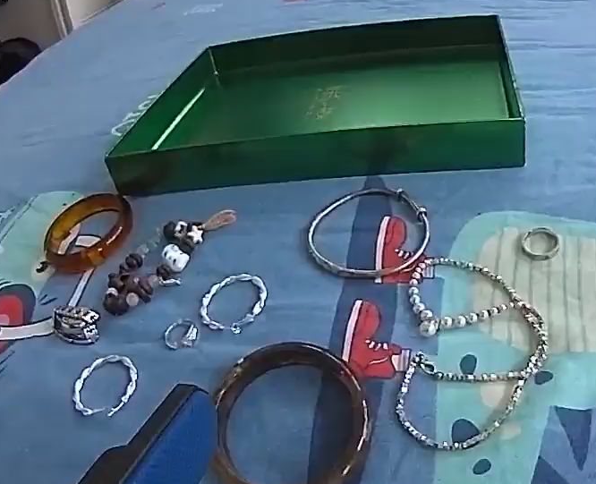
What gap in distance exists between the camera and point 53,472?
25.2 centimetres

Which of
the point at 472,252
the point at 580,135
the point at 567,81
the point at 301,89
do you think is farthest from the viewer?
the point at 301,89

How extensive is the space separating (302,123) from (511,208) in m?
0.194

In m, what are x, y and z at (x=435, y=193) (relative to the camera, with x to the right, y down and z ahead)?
(0.083, -0.029, 0.326)

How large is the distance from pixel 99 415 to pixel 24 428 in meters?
0.056

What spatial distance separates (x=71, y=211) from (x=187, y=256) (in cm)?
13.7

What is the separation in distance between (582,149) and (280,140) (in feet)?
0.660

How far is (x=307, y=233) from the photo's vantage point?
327mm

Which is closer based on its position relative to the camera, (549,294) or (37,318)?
(549,294)

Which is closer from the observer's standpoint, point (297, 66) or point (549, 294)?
point (549, 294)

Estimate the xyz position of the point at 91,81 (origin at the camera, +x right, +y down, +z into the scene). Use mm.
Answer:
(-300, -215, 717)

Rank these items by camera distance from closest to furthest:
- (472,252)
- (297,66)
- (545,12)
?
(472,252) < (297,66) < (545,12)

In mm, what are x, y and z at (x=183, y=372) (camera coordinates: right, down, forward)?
(-61, 65, 273)

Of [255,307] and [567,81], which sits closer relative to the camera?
[255,307]

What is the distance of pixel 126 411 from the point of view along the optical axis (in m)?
0.266

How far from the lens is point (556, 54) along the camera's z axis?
18.19 inches

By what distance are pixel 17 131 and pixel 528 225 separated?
0.630 metres

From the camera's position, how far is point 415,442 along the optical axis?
213mm

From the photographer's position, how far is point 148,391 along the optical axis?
0.271 metres

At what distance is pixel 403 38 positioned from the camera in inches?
19.84

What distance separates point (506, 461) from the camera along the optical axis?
0.637 feet

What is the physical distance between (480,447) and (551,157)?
0.210 meters

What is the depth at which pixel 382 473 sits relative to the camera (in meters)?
0.208
